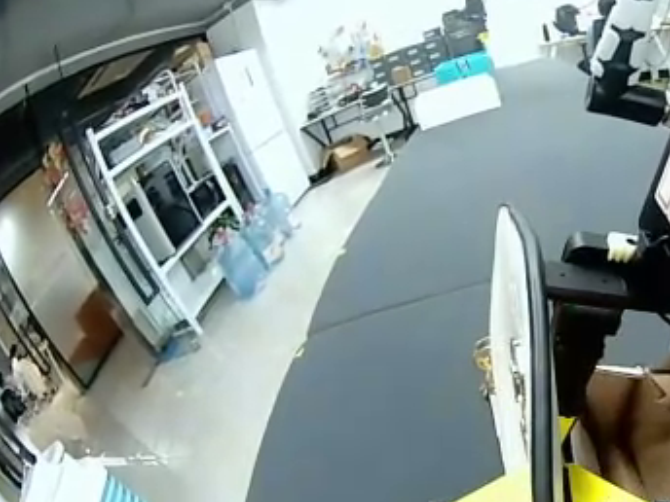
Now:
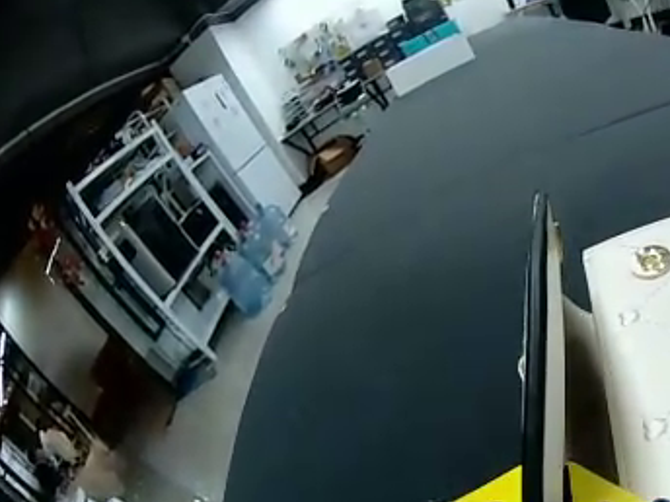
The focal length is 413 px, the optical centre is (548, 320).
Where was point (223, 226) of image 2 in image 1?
[229, 204]
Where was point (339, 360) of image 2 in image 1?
[354, 426]
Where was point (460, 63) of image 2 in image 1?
[485, 108]
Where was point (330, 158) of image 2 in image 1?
[344, 155]
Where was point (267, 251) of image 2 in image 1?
[269, 239]
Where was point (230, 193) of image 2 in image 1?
[242, 172]
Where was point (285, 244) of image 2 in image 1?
[286, 233]
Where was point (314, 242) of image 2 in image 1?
[330, 288]
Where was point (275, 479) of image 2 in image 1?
out of view
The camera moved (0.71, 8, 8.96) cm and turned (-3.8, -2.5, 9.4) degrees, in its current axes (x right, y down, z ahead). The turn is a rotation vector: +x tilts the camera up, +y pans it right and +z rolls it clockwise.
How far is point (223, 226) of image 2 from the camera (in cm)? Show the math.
Match in image 1: (229, 204)
Lens distortion: too large to triangulate
Depth ≈ 283.4 cm
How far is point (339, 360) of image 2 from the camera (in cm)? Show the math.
Match in image 1: (354, 426)
Lens distortion: too large to triangulate
Depth ≈ 30.9 cm
